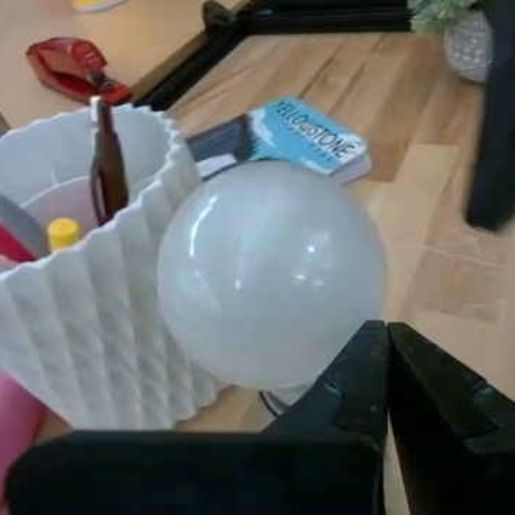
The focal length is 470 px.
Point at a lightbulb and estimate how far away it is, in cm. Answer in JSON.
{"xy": [272, 269], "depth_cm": 10.5}
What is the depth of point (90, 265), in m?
0.15
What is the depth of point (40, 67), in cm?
54.7
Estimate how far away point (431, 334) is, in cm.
24.4
